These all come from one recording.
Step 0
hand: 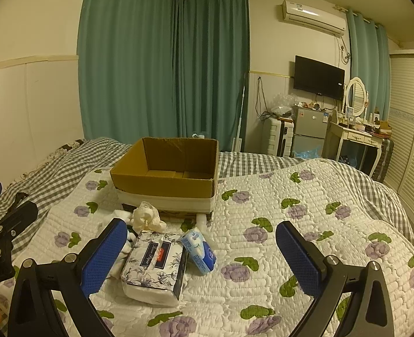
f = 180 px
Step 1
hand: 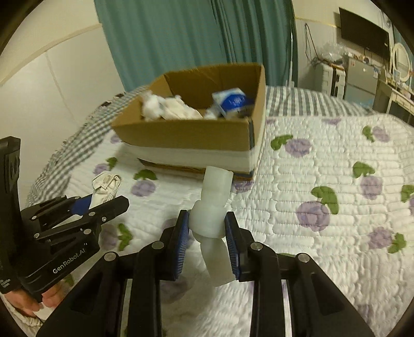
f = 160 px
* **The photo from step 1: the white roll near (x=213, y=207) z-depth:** 106 mm
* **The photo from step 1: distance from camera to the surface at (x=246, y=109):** 205 mm
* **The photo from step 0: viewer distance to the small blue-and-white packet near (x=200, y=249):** 241 mm
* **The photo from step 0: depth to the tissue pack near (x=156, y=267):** 203 mm
